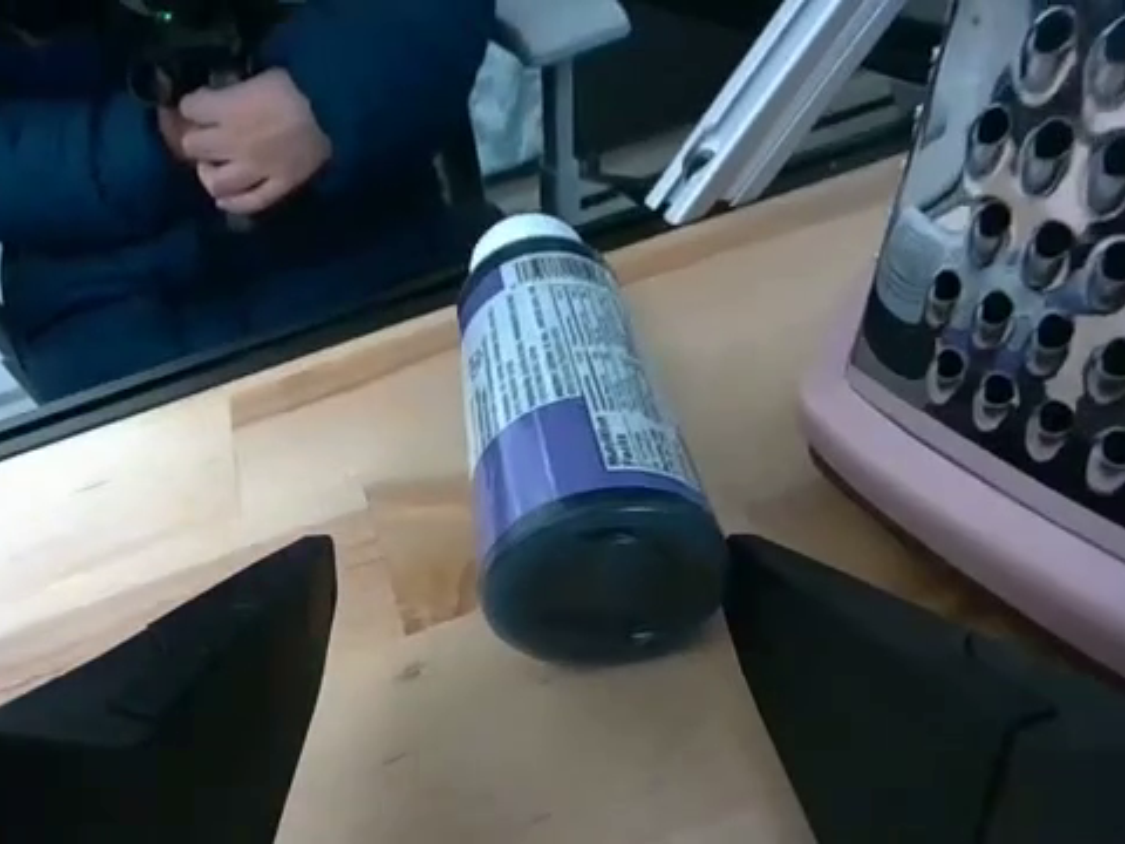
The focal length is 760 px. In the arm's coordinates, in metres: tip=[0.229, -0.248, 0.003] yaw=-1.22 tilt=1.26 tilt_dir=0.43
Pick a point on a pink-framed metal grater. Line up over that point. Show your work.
Pink-framed metal grater: at (1032, 305)
Where the gripper would land: (533, 561)
Gap right in the picture: about 0.062 m
Gap up in the picture: about 0.001 m
Picture right, in the arm's axes = (cos(yaw), sin(yaw)) = (cos(-1.22), sin(-1.22)) = (0.344, -0.939)
Picture up, in the arm's axes = (-sin(yaw), cos(yaw)) = (0.939, 0.344)
Move = gap right * picture right + gap up * picture up = 0.062 * (0.344, -0.939) + 0.001 * (0.939, 0.344) = (0.022, -0.058) m
Goal = tip + move = (0.229, -0.248) + (0.022, -0.058) = (0.251, -0.306) m
Length of the move = sqrt(0.022^2 + (-0.058)^2) = 0.062 m
Lined up already (within 0.02 m)? 0.062 >= 0.02, so no
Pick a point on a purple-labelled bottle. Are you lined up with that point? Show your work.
Purple-labelled bottle: at (580, 446)
Where the gripper would land: (533, 561)
Gap right in the picture: about 0.010 m
Gap up in the picture: about 0.003 m
Picture right, in the arm's axes = (cos(yaw), sin(yaw)) = (cos(-1.22), sin(-1.22)) = (0.344, -0.939)
Picture up, in the arm's axes = (-sin(yaw), cos(yaw)) = (0.939, 0.344)
Move = gap right * picture right + gap up * picture up = 0.010 * (0.344, -0.939) + 0.003 * (0.939, 0.344) = (0.006, -0.008) m
Goal = tip + move = (0.229, -0.248) + (0.006, -0.008) = (0.235, -0.256) m
Length of the move = sqrt(0.006^2 + (-0.008)^2) = 0.010 m
Lined up (within 0.02 m)? 0.010 < 0.02, so yes
